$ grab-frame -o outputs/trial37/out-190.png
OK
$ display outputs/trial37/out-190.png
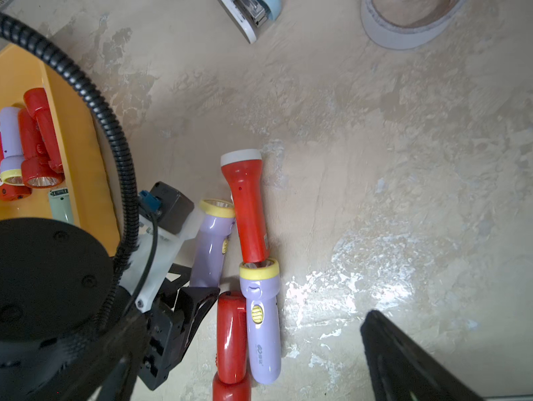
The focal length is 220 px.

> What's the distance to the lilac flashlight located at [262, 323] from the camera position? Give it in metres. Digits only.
0.244
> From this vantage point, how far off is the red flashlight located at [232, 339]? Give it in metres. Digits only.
0.262
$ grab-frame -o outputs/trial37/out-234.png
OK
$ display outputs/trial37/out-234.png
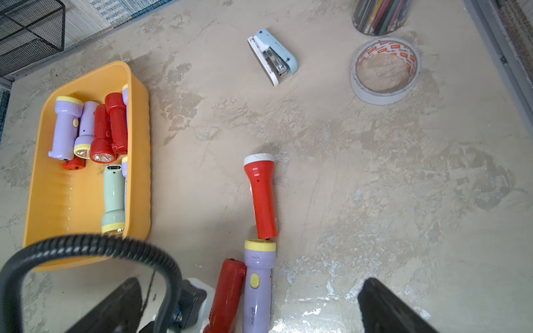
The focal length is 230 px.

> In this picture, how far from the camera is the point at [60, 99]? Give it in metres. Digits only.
0.442
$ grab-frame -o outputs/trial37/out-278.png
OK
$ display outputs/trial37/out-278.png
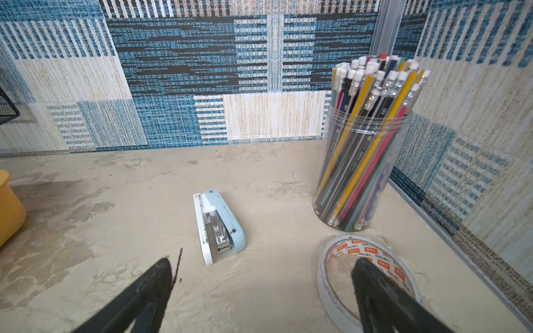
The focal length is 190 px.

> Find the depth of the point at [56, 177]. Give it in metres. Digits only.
0.372
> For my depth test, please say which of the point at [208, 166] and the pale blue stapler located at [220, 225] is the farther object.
point at [208, 166]
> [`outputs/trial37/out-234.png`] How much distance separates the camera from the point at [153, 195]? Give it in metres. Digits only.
0.426
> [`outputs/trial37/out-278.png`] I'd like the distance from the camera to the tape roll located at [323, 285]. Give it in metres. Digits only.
0.182
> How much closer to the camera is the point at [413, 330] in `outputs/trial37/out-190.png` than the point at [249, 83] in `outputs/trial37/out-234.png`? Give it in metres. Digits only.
0.183
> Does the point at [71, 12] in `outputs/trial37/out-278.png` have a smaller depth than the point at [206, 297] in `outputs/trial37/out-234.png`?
No.
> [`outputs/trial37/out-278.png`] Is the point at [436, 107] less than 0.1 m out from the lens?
No.
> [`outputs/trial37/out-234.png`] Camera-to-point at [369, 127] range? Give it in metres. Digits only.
0.353
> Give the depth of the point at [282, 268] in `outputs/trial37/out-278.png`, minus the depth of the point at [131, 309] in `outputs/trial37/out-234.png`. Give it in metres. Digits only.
0.132
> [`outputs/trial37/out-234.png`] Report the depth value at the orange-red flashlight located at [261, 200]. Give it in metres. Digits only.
0.335
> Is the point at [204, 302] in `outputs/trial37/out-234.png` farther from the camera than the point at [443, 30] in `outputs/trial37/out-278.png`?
No.
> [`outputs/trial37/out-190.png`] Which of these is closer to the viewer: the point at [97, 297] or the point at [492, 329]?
point at [97, 297]
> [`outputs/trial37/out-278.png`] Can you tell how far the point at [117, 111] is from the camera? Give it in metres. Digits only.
0.456
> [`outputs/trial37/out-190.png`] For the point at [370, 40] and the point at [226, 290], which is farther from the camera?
point at [226, 290]
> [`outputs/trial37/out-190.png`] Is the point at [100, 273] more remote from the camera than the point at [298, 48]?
No.
